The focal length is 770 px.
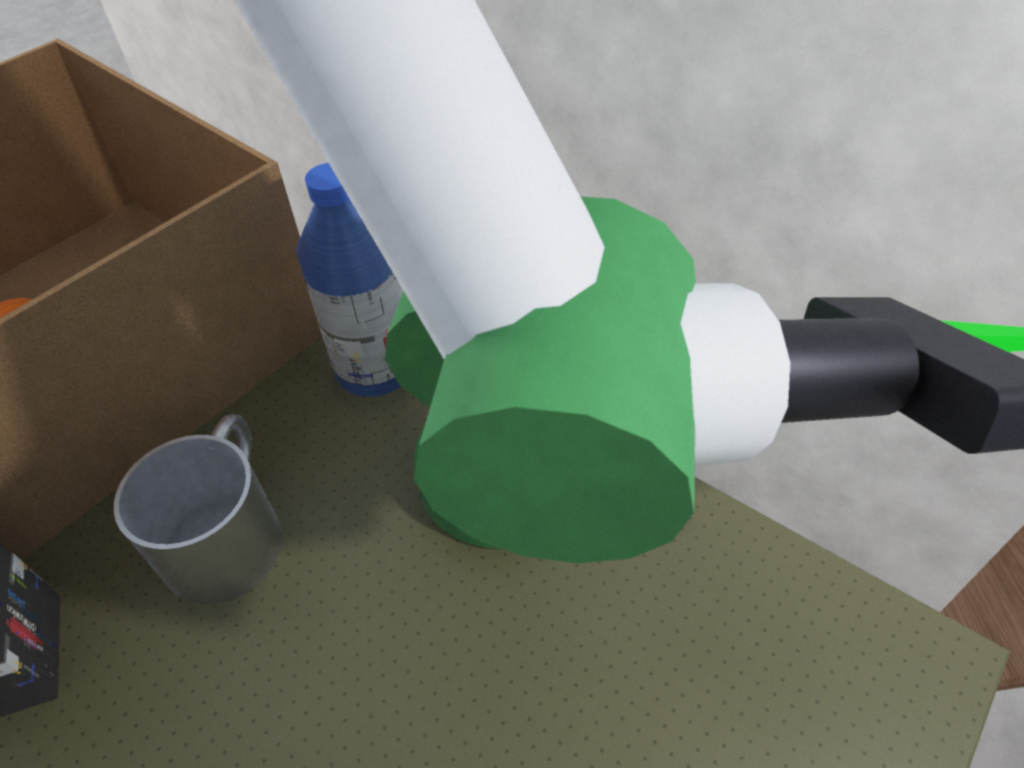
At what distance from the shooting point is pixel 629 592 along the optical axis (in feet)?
1.667

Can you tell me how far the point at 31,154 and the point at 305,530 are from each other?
44.7 cm

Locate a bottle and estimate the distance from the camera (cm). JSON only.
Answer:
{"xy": [348, 287], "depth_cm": 53.0}

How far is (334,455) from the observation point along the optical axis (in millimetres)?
585

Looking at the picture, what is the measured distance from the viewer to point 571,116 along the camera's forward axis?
0.684 meters

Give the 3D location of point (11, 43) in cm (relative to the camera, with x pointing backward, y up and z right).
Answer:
(-293.6, 129.4, -190.3)

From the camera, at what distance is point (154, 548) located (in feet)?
1.484

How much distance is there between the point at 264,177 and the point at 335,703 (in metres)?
0.350

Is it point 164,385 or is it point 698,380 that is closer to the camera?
point 698,380

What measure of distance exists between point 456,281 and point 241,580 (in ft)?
1.127

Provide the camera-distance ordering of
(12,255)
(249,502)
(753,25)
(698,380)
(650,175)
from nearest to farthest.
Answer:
(698,380) < (249,502) < (753,25) < (650,175) < (12,255)

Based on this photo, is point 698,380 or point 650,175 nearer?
point 698,380

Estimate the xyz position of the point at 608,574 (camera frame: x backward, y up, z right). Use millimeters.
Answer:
(-517, -127, 65)

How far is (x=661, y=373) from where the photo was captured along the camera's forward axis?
0.239 meters

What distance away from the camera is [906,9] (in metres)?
0.470

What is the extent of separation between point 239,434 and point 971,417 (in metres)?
0.449

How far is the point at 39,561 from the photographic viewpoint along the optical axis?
0.535 metres

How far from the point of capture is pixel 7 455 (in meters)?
0.488
